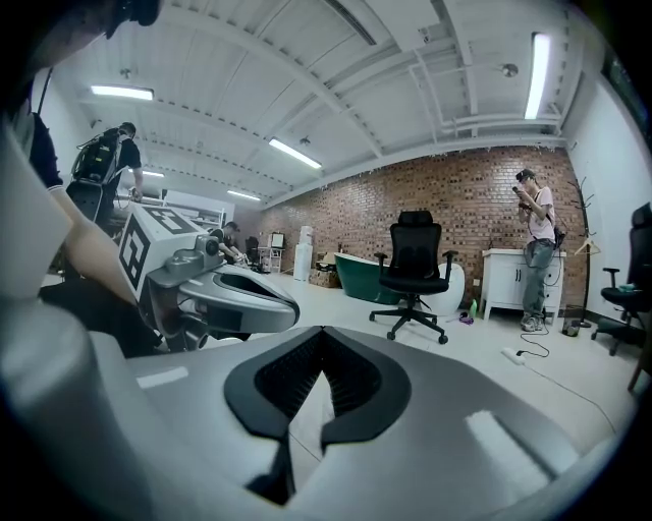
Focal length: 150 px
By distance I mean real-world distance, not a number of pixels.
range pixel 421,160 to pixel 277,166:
3.32 m
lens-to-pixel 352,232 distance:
3.09 m
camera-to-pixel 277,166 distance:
3.61 m
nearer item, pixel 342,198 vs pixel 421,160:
pixel 421,160
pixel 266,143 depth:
2.59 m
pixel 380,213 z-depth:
2.71 m
